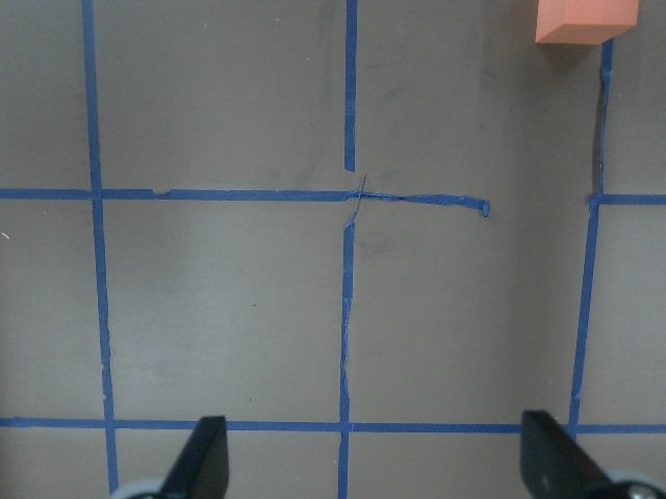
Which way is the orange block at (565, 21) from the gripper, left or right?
right
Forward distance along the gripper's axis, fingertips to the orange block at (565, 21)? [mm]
258mm
